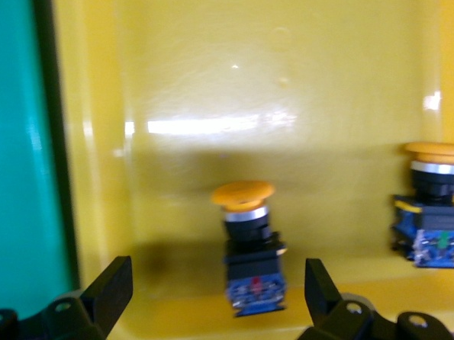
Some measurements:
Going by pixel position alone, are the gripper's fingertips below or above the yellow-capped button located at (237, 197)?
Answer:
In the picture, the gripper's fingertips are below the yellow-capped button located at (237, 197).
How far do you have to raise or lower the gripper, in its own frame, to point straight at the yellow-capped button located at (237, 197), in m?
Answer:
Shift 0.035 metres up.
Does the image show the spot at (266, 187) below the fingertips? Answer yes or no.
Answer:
No.
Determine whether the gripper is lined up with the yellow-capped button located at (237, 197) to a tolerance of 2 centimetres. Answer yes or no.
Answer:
No.
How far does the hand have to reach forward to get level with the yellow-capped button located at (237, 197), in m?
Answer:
Approx. 0.017 metres.
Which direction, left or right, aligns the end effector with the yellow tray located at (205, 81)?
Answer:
Easy: left.
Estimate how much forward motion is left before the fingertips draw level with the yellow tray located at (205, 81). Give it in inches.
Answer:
Approx. 1.8 inches.
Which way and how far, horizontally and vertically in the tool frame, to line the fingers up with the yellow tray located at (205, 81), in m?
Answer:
Shift 0.012 metres left and 0.107 metres up.
